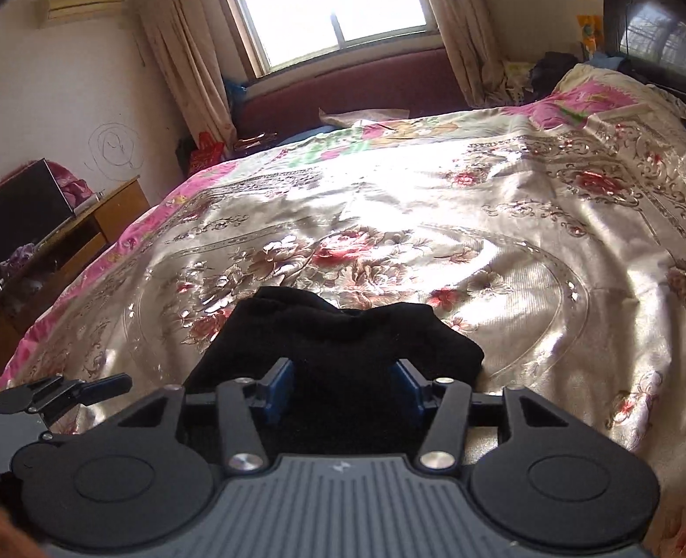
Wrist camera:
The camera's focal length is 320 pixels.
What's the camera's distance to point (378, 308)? 28.0 cm
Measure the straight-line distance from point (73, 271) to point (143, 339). 111.6 cm
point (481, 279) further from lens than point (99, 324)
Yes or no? no
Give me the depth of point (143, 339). 42.1 cm
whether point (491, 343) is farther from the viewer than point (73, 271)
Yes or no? no
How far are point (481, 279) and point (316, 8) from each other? 251.9 cm
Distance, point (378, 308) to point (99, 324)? 56.7 cm
